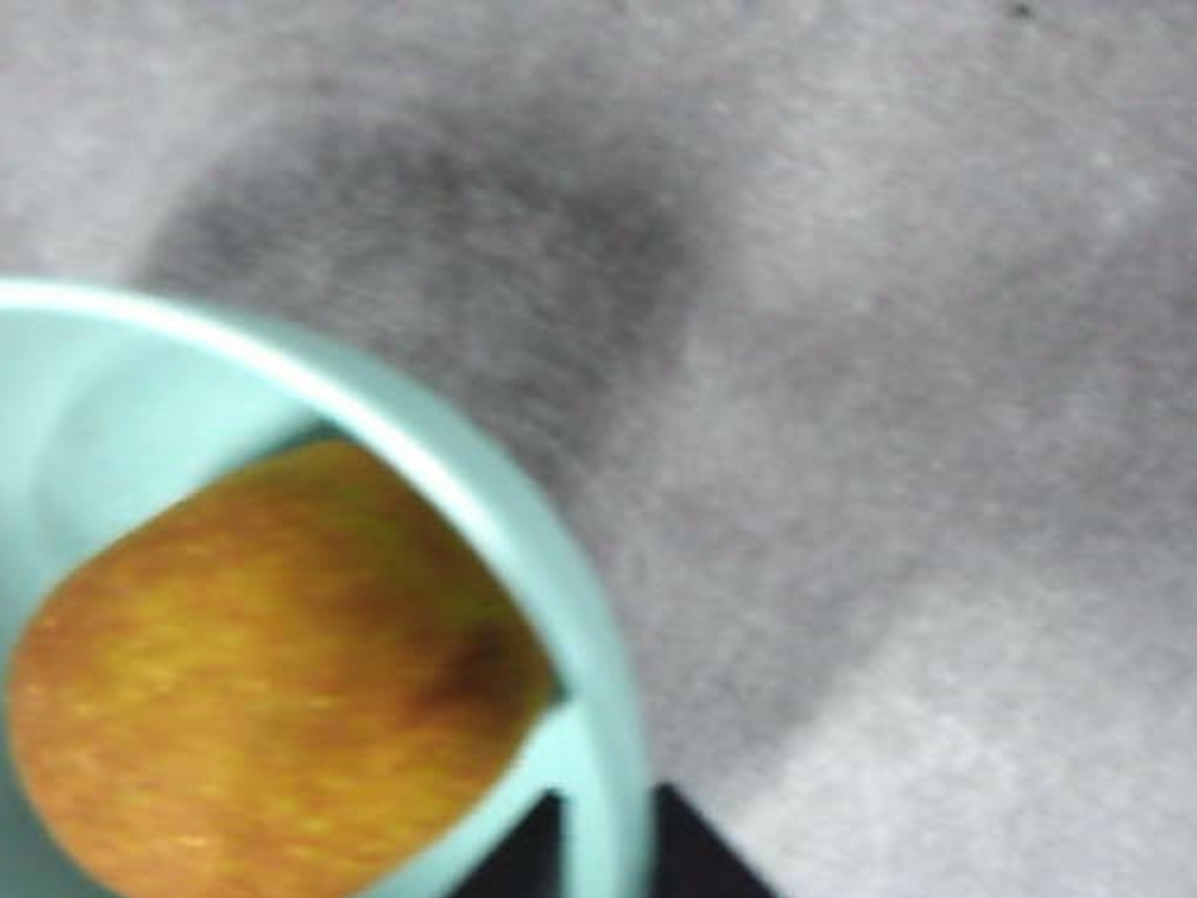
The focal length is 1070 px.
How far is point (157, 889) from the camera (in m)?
0.127
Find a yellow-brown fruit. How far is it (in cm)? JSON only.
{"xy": [266, 688], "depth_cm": 11.7}
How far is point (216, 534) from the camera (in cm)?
12.2
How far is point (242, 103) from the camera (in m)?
0.143
